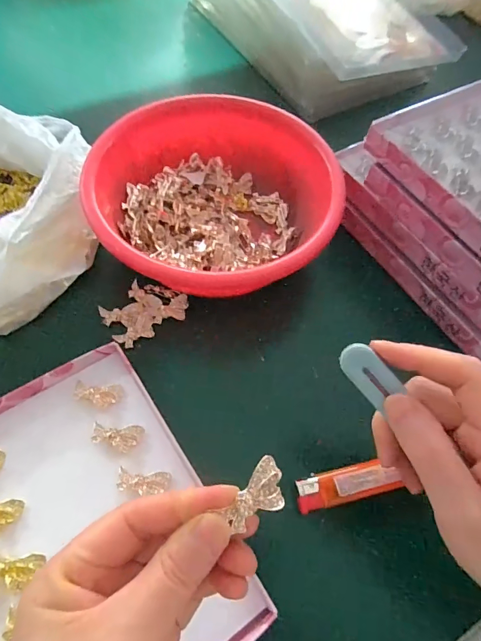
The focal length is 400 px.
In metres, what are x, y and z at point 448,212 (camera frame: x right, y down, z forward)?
(0.146, -0.076, 0.283)

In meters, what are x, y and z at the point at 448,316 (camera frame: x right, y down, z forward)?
(0.161, -0.003, 0.312)

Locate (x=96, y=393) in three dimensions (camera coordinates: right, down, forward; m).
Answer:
(-0.095, 0.049, 0.267)

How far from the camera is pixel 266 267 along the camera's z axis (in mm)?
294

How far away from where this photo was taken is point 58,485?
0.796 ft

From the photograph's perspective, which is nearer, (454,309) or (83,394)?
(83,394)

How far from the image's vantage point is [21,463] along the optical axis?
24.4 centimetres

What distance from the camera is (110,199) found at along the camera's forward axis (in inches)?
12.60

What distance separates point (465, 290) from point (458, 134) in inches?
5.04

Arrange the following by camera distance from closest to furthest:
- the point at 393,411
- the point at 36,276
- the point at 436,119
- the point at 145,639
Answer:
the point at 145,639 < the point at 393,411 < the point at 36,276 < the point at 436,119

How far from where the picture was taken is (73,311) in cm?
37.7

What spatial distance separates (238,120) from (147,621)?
364 mm

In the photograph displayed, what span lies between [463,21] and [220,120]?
0.468 m

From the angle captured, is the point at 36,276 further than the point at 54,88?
No

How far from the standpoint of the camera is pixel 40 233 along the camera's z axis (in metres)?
0.293

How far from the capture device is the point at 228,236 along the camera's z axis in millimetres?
342

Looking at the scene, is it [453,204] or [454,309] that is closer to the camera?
[453,204]

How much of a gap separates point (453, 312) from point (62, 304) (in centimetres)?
32.9

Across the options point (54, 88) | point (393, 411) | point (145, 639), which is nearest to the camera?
point (145, 639)

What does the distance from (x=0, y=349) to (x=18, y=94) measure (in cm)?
47.3

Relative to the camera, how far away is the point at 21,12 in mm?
569

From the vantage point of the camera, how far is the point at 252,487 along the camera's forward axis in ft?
0.532
